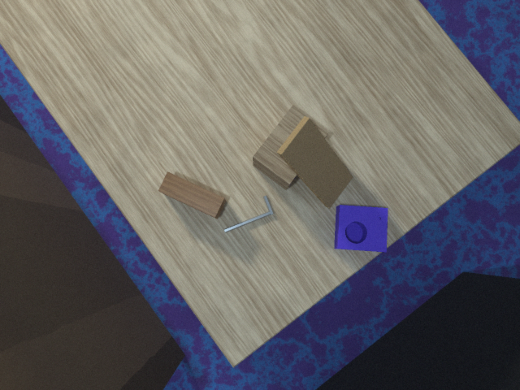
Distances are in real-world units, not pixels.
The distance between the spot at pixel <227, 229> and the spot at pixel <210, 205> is 55mm.
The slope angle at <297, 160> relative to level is 48°.
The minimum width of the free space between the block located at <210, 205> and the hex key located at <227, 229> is 19mm.
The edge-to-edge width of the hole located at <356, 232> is 33mm.
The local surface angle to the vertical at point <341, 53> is 90°.
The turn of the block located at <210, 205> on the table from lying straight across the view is 25°.
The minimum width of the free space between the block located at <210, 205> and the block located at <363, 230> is 174mm.
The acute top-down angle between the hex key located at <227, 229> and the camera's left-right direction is 22°.
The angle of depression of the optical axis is 83°.
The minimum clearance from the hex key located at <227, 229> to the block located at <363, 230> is 97mm.
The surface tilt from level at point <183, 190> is 0°.
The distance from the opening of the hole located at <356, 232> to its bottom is 28mm.
